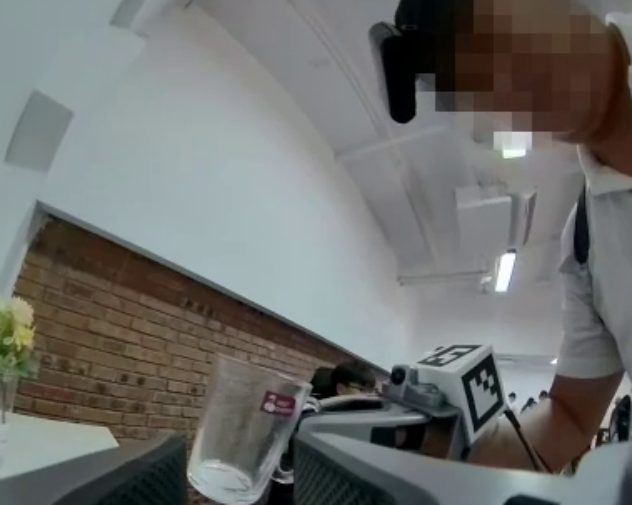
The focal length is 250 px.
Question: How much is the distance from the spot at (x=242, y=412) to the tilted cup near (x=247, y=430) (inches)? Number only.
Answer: 0.6

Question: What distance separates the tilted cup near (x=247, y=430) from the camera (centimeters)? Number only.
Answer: 13.5

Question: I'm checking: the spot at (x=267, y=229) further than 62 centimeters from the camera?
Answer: yes

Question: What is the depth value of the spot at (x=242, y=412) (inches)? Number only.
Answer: 5.4

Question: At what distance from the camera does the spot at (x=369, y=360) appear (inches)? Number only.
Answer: 99.3

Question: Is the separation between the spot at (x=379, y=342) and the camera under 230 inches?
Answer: yes

